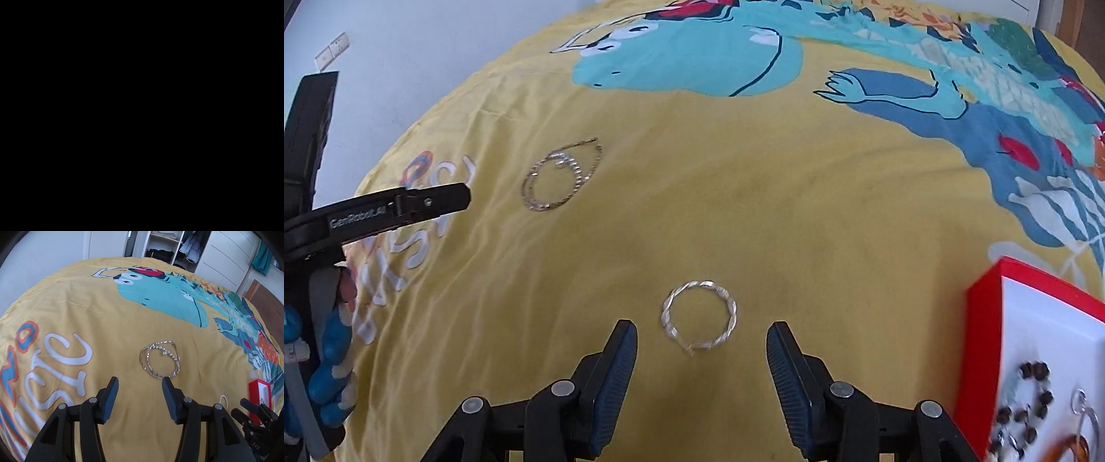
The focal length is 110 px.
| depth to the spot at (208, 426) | 5.7 cm |
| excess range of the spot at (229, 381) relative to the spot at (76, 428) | 9.0 cm |
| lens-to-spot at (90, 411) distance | 6.2 cm |
